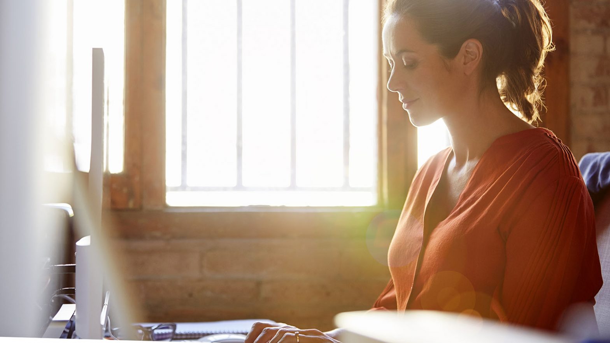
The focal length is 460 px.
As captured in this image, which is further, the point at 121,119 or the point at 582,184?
the point at 121,119

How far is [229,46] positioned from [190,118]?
338 mm

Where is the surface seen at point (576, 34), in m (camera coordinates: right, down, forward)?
(1.07, -0.54, 1.81)

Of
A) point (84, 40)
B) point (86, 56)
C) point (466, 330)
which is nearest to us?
point (466, 330)

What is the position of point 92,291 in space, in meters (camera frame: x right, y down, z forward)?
(-0.32, 0.18, 0.69)

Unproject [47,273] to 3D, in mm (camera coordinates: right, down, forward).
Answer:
(-401, 160, 711)

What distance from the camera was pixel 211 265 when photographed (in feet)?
5.60

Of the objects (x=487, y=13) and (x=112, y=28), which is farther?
(x=112, y=28)

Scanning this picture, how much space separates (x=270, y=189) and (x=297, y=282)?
408 millimetres

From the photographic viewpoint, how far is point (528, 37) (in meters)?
1.01

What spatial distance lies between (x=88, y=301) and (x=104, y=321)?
126 millimetres

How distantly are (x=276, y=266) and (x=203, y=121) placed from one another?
658 mm

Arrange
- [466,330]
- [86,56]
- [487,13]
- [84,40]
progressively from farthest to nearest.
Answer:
[84,40]
[86,56]
[487,13]
[466,330]

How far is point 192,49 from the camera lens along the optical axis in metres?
1.87

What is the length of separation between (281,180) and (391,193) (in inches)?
18.0

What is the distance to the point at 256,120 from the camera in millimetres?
1898

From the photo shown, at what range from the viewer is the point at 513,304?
0.80 meters

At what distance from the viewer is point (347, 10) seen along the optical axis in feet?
6.30

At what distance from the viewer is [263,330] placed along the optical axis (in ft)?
2.76

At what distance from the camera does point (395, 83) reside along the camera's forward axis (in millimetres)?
1049

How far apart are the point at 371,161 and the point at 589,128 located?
866 mm

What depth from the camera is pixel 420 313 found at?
953 mm
